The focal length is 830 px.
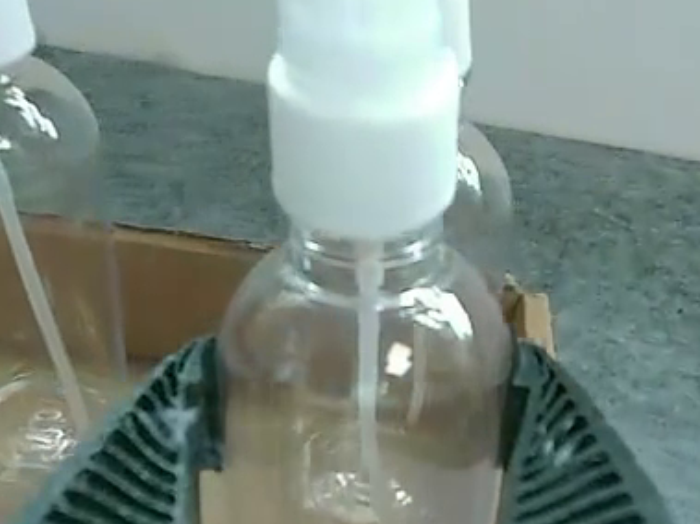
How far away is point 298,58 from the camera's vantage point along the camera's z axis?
0.084 metres

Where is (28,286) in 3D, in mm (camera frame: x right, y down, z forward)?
(-61, 5, 164)

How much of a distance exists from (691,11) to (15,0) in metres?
0.258

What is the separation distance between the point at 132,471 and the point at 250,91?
0.282m

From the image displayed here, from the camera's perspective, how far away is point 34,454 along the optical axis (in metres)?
0.199

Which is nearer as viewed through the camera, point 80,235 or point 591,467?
point 591,467

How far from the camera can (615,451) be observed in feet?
0.319

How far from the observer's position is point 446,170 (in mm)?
92

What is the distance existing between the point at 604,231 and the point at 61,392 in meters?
0.190

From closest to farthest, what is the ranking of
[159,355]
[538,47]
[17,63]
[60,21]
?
[17,63], [159,355], [538,47], [60,21]

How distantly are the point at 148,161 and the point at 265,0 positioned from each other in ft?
0.301

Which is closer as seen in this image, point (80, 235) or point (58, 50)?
point (80, 235)

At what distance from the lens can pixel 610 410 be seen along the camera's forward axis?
0.743 feet

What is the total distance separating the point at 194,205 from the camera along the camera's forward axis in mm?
291

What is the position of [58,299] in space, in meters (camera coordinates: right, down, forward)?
(-0.059, 0.007, 0.172)

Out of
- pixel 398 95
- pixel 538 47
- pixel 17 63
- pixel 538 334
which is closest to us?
pixel 398 95

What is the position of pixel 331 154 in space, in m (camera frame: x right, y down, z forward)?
(-0.002, -0.011, 0.087)

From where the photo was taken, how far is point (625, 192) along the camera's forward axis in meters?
0.316

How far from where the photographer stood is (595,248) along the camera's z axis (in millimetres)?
285

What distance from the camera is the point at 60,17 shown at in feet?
1.244

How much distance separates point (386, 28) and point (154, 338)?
159mm

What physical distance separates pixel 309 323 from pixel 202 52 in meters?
0.292

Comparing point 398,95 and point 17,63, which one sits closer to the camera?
point 398,95
